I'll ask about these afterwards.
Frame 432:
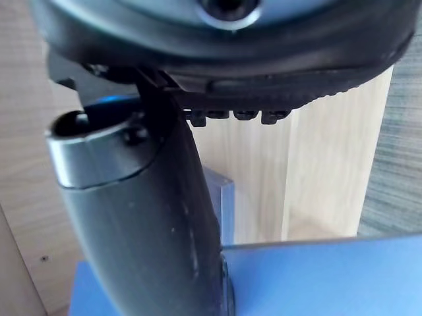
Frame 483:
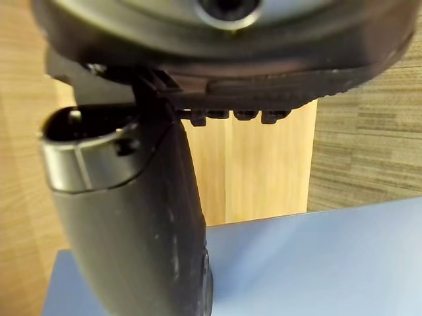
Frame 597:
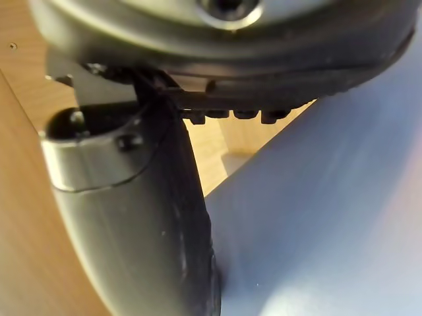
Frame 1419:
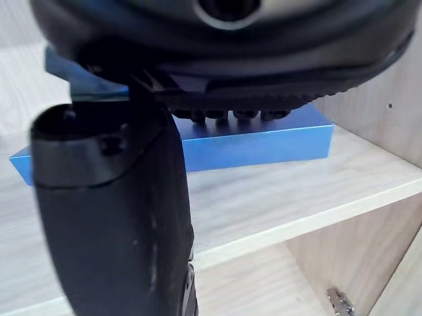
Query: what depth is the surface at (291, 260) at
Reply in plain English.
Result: 46.6 centimetres, roughly.
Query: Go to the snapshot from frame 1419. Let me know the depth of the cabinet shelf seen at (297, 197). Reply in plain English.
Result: I'd say 13.9 centimetres.
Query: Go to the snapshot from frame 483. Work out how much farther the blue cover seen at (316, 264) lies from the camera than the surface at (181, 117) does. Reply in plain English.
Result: By about 2.5 centimetres.
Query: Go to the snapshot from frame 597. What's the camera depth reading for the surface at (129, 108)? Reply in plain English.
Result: The depth is 5.2 centimetres.
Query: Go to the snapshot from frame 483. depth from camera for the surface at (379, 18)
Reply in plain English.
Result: That's 4.0 centimetres.
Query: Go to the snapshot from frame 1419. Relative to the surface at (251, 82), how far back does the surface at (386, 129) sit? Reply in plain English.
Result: The surface at (386, 129) sits 11.3 centimetres further back.
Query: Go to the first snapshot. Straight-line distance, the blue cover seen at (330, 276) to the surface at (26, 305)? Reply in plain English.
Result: My estimate is 51.4 centimetres.
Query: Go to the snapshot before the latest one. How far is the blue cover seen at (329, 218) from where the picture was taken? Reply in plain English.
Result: Depth: 8.6 centimetres.
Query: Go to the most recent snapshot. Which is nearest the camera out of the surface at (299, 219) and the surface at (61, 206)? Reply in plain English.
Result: The surface at (61, 206) is the nearer one.
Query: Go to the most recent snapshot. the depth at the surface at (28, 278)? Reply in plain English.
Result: Roughly 10.6 centimetres.
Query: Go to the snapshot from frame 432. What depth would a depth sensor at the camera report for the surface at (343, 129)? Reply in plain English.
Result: Looks like 58.1 centimetres.
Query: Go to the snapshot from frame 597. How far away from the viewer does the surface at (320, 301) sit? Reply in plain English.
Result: It's roughly 7.5 centimetres from the lens.
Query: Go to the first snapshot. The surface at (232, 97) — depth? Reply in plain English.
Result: Its depth is about 6.9 centimetres.
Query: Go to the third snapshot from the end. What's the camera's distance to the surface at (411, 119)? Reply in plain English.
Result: Maybe 50.8 centimetres.
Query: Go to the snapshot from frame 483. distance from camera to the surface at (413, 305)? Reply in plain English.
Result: Looks like 10.1 centimetres.
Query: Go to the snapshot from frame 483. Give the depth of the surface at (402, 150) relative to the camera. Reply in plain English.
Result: About 53.5 centimetres.
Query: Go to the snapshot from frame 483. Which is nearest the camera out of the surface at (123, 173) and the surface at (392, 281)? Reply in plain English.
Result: The surface at (123, 173), by the look of it.
